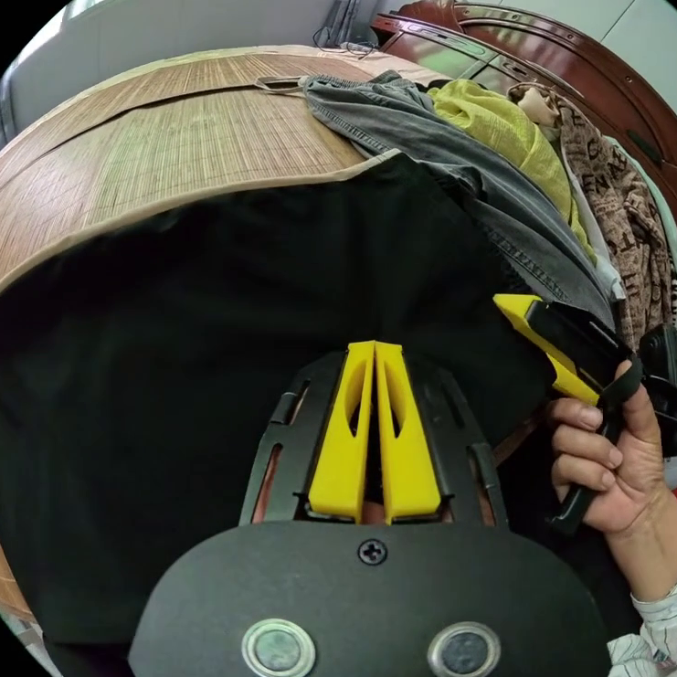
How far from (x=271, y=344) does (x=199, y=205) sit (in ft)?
0.47

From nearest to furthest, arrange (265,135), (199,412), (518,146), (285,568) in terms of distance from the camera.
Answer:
(285,568), (199,412), (518,146), (265,135)

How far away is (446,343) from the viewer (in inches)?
7.65

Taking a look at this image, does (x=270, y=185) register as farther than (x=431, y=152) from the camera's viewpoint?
No

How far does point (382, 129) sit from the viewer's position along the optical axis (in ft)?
1.07

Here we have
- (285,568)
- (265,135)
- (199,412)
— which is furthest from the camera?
(265,135)

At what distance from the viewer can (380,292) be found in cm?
21.3

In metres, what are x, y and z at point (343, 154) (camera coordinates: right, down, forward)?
(0.001, -0.307, 0.372)

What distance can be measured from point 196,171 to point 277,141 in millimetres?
150

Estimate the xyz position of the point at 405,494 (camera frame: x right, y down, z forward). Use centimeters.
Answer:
(1.7, 4.2, 6.0)

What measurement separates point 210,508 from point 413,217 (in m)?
0.29

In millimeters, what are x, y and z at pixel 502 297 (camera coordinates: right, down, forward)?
(139, -37, 191)

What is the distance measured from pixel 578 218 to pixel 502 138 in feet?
0.62

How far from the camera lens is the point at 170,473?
0.478 ft

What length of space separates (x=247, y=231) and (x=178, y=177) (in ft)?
0.70

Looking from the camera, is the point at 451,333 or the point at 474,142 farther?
the point at 474,142

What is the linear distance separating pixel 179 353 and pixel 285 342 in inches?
3.21

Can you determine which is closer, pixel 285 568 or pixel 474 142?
pixel 285 568

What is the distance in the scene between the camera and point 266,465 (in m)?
0.07

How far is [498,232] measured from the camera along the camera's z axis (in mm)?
276

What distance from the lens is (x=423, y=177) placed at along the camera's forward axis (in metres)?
0.23

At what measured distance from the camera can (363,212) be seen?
235mm

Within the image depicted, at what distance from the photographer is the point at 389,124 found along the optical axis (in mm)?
315
